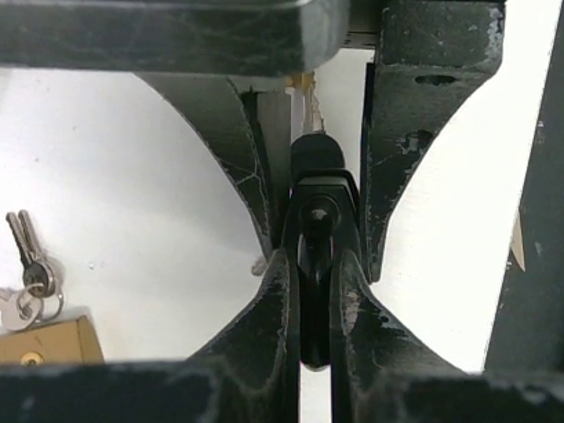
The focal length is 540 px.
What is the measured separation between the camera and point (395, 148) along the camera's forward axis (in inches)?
5.19

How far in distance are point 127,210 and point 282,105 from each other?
0.407 feet

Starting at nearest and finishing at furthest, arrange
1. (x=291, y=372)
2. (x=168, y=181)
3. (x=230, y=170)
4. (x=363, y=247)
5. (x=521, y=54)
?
(x=291, y=372) → (x=230, y=170) → (x=363, y=247) → (x=521, y=54) → (x=168, y=181)

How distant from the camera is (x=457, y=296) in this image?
0.793 ft

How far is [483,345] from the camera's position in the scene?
242 millimetres

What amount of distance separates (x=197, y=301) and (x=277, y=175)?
121 mm

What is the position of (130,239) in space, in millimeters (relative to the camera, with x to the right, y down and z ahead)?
(-72, 13, 263)

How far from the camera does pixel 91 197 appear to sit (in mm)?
264

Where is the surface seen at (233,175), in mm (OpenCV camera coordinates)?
(-13, -10, 151)

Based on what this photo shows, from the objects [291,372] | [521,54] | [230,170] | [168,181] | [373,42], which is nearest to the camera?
[291,372]

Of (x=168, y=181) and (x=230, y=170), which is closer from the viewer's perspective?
(x=230, y=170)

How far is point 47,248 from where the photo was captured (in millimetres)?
270

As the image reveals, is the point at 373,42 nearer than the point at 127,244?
Yes

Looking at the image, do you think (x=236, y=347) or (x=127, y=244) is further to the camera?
(x=127, y=244)

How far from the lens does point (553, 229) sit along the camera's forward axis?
0.808 ft

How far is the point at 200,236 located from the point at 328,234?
0.395 feet

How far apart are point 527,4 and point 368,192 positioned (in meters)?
0.14

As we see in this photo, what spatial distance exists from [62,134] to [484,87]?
0.20 m

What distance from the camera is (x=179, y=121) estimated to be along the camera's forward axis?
0.830ft

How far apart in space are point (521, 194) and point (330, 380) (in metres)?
0.21

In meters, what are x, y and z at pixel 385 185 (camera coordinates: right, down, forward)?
(0.028, -0.007, 0.146)

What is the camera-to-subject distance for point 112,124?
0.847 ft

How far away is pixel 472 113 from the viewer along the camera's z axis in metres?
0.23
